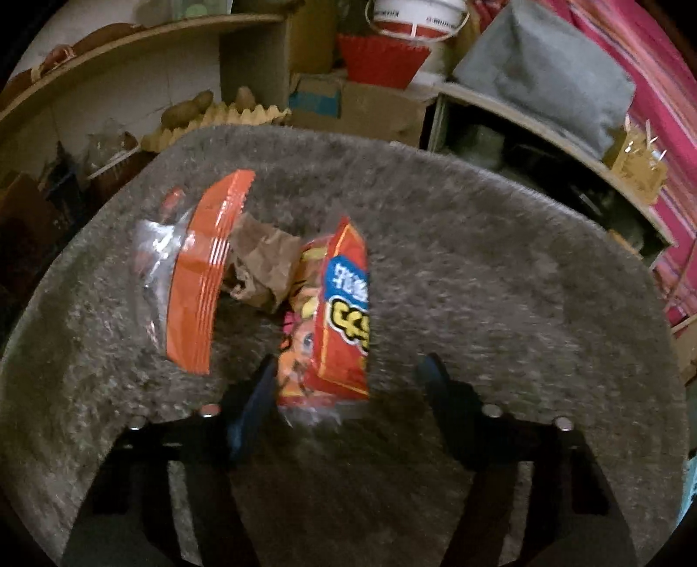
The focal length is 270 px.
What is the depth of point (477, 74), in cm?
52.5
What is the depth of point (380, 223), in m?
0.190
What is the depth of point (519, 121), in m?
0.421
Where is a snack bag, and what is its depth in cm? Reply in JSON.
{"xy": [325, 329], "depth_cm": 10.7}
